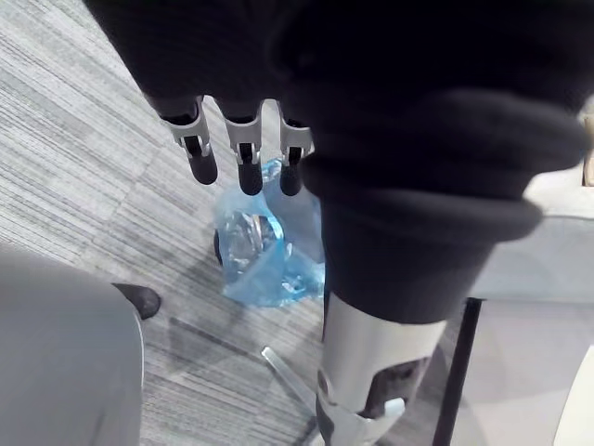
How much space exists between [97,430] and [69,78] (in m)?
0.62

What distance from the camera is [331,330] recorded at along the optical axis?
0.293 ft

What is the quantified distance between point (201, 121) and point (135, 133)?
1.812ft

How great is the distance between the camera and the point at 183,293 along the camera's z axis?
57.8 cm

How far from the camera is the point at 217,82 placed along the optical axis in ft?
0.22

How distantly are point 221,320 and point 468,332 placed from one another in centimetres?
87.2

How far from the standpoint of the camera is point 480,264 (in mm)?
64

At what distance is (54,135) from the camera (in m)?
0.50

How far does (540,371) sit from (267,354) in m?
0.77

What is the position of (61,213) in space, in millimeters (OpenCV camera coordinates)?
(-421, -31, 493)

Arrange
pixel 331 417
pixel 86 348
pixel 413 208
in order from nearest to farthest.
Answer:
pixel 413 208
pixel 331 417
pixel 86 348

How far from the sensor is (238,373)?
613mm

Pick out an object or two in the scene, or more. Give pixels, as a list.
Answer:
- bin [262, 245]

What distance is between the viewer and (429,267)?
0.06m

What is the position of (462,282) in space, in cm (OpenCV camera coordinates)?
(3.7, 1.2, 6.6)

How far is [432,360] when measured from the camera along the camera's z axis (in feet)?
2.96

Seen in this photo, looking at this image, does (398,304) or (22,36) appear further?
(22,36)

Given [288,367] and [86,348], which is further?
[288,367]
